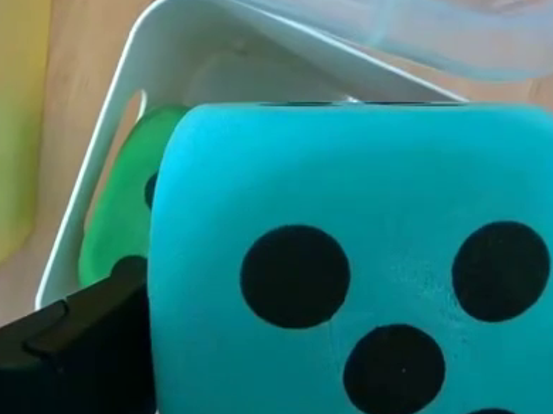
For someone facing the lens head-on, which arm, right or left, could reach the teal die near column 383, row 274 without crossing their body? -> Left.
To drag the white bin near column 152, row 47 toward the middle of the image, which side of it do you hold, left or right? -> Right.
